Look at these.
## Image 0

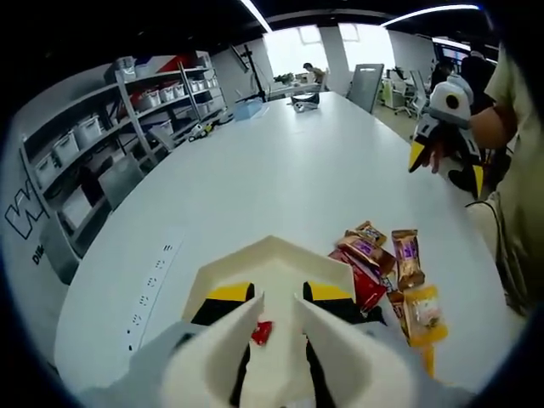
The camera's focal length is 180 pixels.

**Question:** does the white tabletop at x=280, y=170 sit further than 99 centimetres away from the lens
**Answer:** No

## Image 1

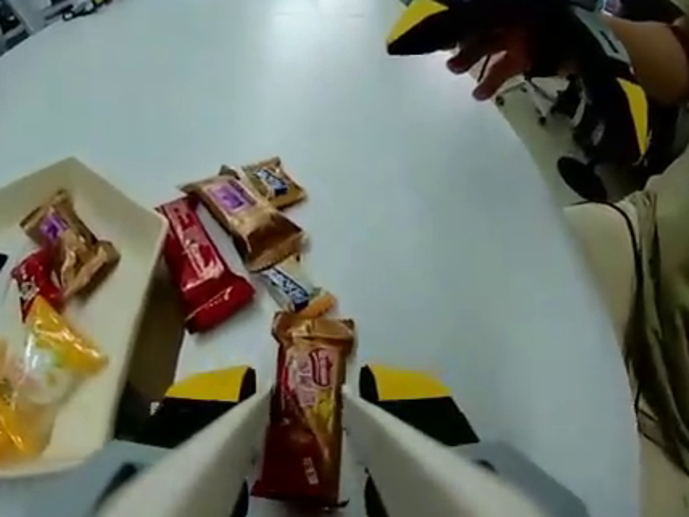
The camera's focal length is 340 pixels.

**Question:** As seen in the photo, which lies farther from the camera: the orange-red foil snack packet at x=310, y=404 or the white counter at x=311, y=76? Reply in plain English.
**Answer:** I think the white counter.

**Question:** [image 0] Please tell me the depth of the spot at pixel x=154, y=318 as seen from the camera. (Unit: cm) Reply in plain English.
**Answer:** I'd estimate 19.2 centimetres.

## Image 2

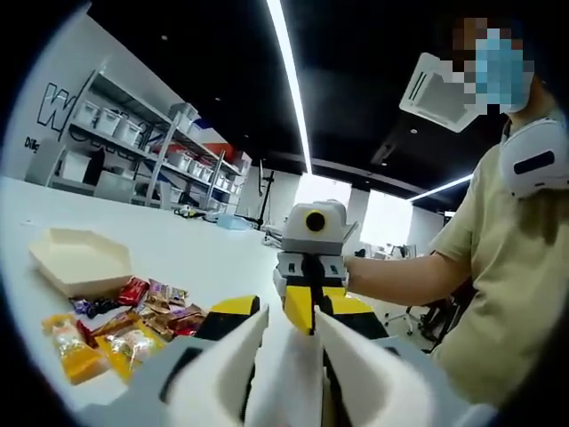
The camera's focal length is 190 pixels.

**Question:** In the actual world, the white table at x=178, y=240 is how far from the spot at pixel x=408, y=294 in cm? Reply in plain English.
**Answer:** About 65.5 centimetres apart.

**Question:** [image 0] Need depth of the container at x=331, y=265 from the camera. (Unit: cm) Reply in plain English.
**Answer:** Somewhere near 18.5 centimetres.

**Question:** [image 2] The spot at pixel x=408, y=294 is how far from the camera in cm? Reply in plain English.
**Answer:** 24.9 centimetres or so.

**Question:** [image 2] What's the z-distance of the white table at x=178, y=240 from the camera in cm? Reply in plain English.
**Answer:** Depth: 55.3 centimetres.

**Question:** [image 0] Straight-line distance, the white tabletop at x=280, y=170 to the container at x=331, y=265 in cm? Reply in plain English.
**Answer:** That's roughly 28.9 centimetres.

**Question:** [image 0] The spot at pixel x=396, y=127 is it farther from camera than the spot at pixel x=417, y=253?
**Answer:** Yes

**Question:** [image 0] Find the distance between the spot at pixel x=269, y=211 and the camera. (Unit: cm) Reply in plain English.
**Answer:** The spot at pixel x=269, y=211 sits about 32.5 centimetres away.

